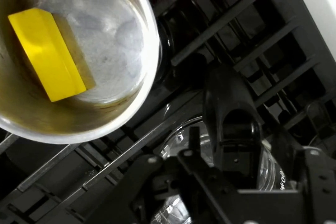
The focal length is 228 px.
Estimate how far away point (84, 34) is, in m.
0.24
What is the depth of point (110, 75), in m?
0.25
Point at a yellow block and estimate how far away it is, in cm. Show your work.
Location: (48, 56)
Edges: (30, 61), (65, 43)
Size in the image = sqrt((65 - 30)^2 + (61 - 43)^2) = 39 px
True size ≈ 3.7 cm
Depth = focal length * true size / size in the image = 228 * 3.7 / 39 = 21.6 cm
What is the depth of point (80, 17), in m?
0.23
